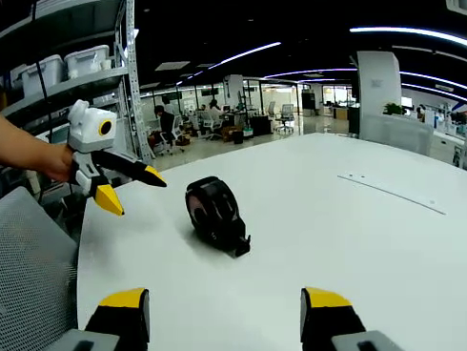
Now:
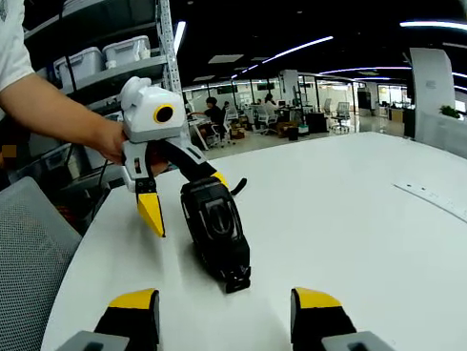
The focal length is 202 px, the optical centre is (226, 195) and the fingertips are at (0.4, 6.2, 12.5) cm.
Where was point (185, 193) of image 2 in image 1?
[194, 189]
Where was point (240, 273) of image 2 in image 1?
[242, 241]
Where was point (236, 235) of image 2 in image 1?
[236, 214]
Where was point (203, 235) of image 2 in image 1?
[215, 216]
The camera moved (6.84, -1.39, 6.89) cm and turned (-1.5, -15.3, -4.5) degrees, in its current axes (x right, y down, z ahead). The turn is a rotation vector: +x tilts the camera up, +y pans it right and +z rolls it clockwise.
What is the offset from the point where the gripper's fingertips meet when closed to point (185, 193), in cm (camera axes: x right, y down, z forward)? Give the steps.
Match in image 1: (194, 189)
Lens distortion: small
Without the rotation = (194, 189) rotated by (1.5, 15.3, 4.5) degrees = (249, 183)
Parallax in x = 249 - 185 = 64 px
Pixels from centre = 249 - 226 = 23 px
Depth = (focal length · move right - pixels from centre · move ahead) / parallax = (202 · 6.84 - 23 · 6.89) / 64 = (1381.68 - 158.47) / 64 = 1223.21 / 64 = 19.1 cm
Right of the camera = (x - centre x) · depth / focal length = (185 - 226) · 19.1 / 202 = -3.9 cm
Down from the camera = (y - centre y) · depth / focal length = (193 - 195) · 19.1 / 202 = -0.2 cm
Offset = (right, down, depth) - fingertips = (-3.9, -0.2, 19.1) - (0.4, 6.2, 12.5) = (-4.3, -6.4, 6.6) cm
Between the fingers? no
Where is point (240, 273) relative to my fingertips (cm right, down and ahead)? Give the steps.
Match in image 1: (242, 241)
Lens distortion: small
Without the rotation = (242, 241) rotated by (1.5, 15.3, 4.5) degrees = (295, 241)
Parallax in x = 295 - 240 = 55 px
Pixels from centre = 295 - 226 = 69 px
Depth = (focal length · move right - pixels from centre · move ahead) / parallax = (202 · 6.84 - 69 · 6.89) / 55 = (1381.68 - 475.41) / 55 = 906.27 / 55 = 16.5 cm
Right of the camera ≈ 1.2 cm
Down from the camera ≈ 6.7 cm
Offset = (right, down, depth) - fingertips = (1.2, 6.7, 16.5) - (0.4, 6.2, 12.5) = (0.8, 0.5, 4.0) cm
Between the fingers? no
